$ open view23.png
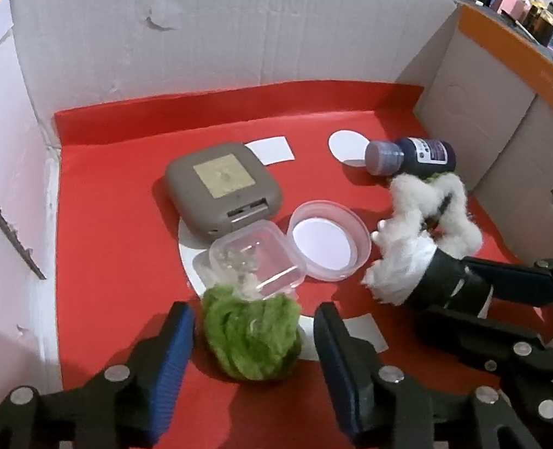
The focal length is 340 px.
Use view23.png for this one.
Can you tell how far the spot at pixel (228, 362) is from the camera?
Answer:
approx. 0.109 m
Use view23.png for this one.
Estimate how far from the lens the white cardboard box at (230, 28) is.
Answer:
approx. 0.158 m
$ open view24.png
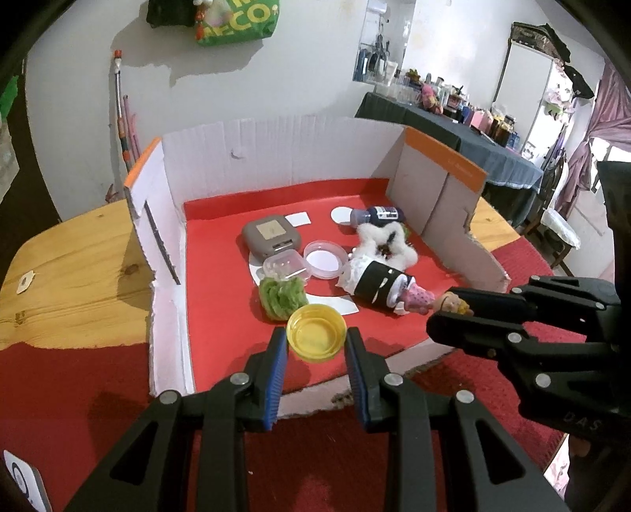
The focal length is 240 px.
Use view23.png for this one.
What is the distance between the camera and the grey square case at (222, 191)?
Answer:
approx. 0.149 m
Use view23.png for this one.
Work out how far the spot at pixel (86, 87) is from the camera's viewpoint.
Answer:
approx. 0.147 m
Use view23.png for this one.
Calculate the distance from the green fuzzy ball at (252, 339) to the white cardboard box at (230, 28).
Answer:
approx. 0.154 m
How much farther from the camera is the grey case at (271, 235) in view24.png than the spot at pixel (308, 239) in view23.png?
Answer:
0.056 m
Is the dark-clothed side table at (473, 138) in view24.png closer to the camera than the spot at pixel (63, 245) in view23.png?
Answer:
no
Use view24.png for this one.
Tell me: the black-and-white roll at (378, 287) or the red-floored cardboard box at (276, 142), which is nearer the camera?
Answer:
the black-and-white roll
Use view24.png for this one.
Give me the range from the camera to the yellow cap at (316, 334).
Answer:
approx. 0.122 m
